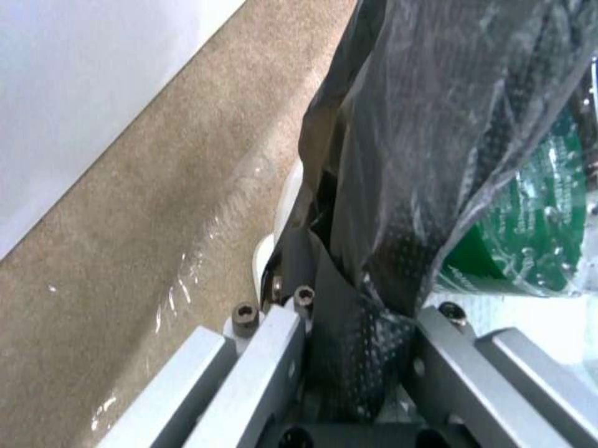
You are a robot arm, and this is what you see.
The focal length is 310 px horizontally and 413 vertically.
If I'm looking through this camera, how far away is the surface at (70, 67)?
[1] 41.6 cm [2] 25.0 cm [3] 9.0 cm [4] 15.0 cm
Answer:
2
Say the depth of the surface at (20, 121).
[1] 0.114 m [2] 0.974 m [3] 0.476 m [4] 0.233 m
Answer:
4
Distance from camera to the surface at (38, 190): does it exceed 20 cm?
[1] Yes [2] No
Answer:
1
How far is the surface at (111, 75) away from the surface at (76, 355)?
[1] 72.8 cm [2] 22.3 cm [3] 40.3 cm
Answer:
2
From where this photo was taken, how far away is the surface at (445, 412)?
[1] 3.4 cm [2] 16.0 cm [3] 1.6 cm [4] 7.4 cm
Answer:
4
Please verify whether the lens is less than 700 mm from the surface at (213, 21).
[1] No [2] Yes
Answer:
2
